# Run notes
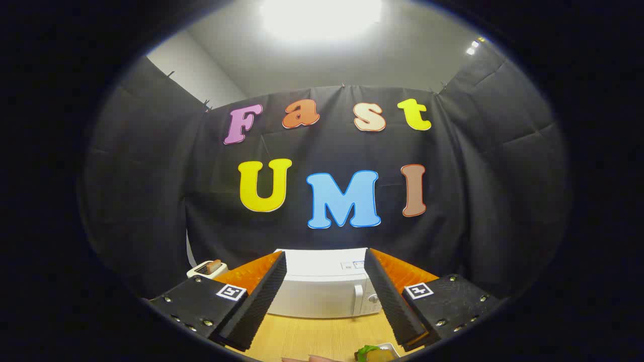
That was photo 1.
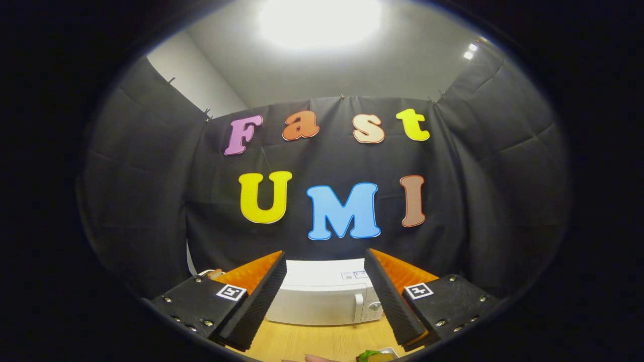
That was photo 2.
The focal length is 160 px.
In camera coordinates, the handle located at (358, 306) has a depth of 349 mm.
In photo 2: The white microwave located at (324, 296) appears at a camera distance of 373 mm.
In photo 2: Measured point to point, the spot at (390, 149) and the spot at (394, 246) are 578 mm apart.
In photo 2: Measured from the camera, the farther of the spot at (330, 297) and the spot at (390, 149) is the spot at (390, 149).
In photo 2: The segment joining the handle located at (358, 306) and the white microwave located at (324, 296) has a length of 108 mm.
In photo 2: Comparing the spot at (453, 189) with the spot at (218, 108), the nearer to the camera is the spot at (453, 189).
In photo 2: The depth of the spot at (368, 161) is 809 mm.
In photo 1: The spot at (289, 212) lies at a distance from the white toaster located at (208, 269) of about 493 mm.
